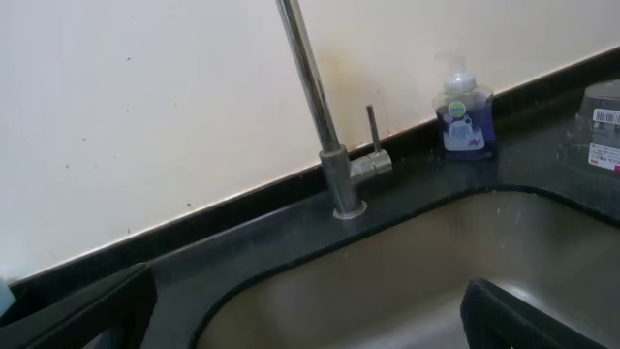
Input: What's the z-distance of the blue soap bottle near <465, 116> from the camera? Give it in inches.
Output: ~15.2 in
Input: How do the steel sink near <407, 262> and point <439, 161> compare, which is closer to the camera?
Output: the steel sink near <407, 262>
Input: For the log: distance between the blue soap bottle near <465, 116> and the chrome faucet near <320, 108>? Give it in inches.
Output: ~7.3 in
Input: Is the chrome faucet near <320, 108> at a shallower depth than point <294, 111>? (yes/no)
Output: yes
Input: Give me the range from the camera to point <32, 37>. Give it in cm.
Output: ~33.7 cm
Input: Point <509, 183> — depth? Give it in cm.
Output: ~33.7 cm
